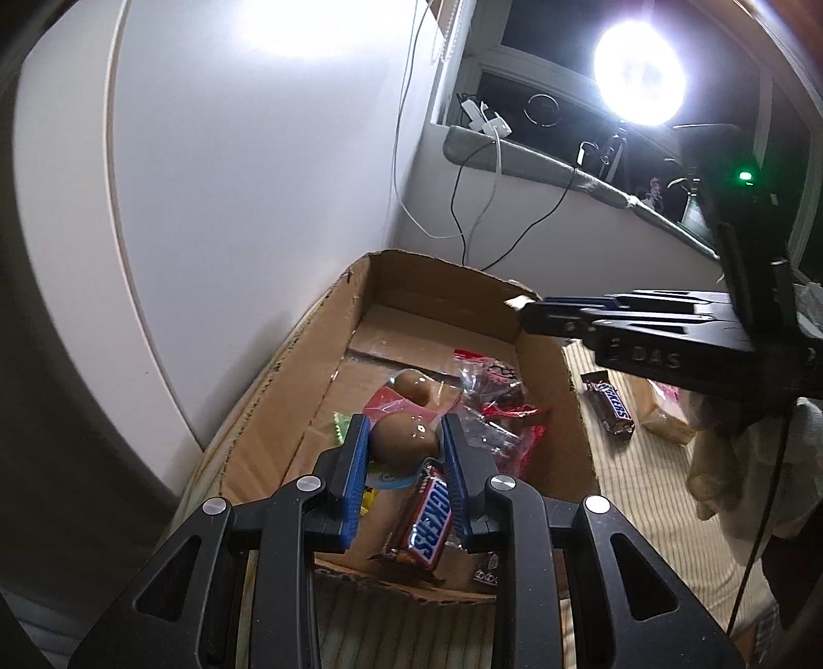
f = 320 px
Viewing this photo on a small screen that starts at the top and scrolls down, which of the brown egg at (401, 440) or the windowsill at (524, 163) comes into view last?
the brown egg
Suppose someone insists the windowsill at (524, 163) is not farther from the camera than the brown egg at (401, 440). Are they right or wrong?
wrong
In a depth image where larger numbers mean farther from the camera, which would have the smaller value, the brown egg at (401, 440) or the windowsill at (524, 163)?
the brown egg
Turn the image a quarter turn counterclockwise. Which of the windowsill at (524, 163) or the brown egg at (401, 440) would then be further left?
the windowsill
